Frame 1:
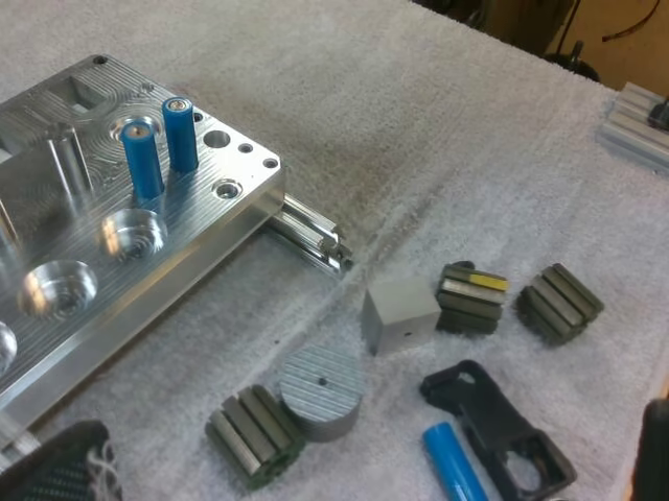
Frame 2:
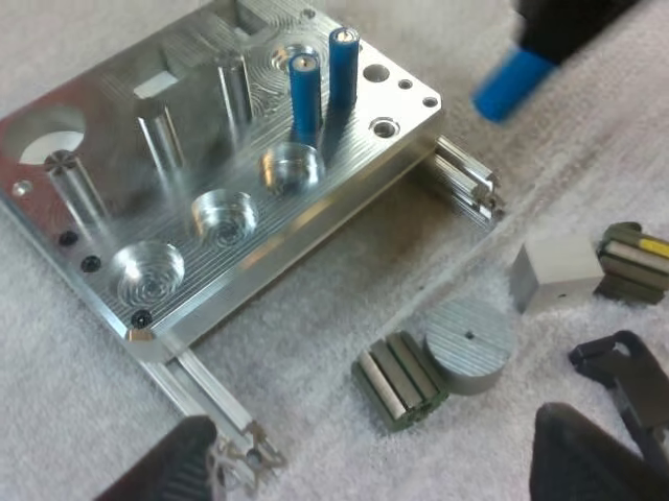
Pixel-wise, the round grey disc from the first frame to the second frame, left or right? Right
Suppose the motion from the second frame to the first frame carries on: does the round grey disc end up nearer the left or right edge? Left
